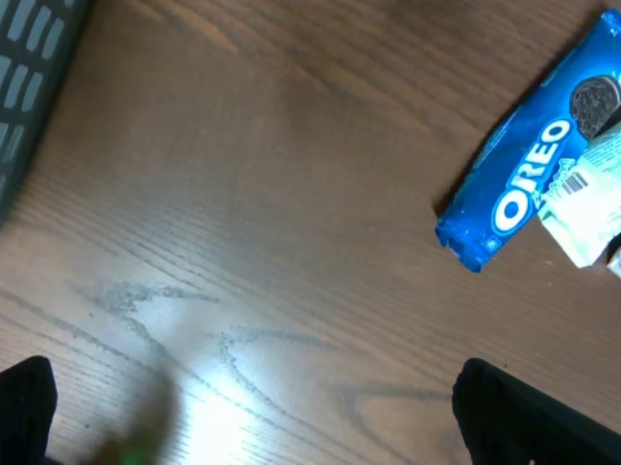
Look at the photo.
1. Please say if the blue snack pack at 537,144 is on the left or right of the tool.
right
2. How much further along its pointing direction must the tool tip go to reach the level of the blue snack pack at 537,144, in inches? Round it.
9 in
